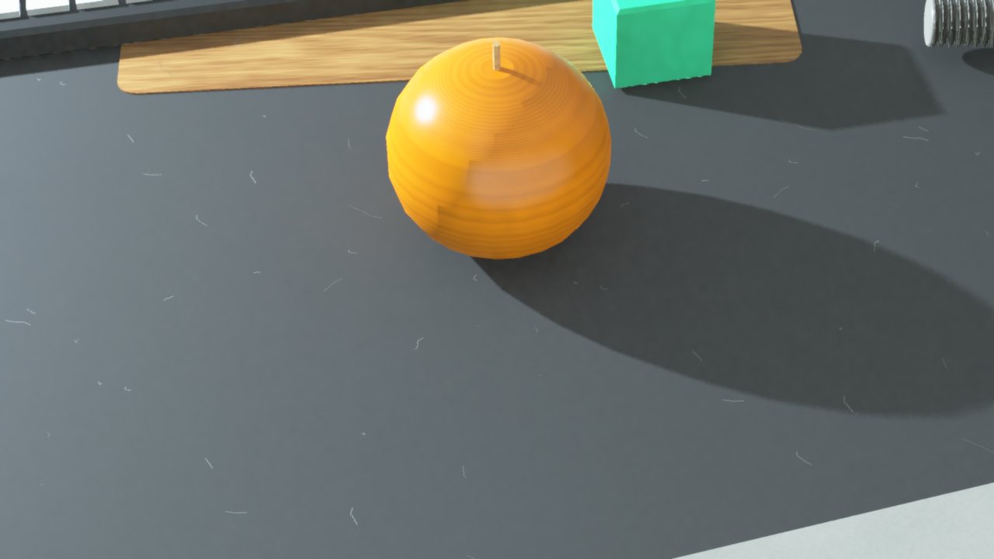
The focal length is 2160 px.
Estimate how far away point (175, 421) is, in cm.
70.3
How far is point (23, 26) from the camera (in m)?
0.830
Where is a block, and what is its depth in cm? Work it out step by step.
Pixel: (655, 39)
Opposite edges: (599, 44), (712, 44)
Size in the image = 712 - 599 = 113 px
True size ≈ 4.4 cm
Depth = focal length · true size / size in the image = 2160 · 4.4 / 113 = 84.1 cm
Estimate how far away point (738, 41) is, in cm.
83.7
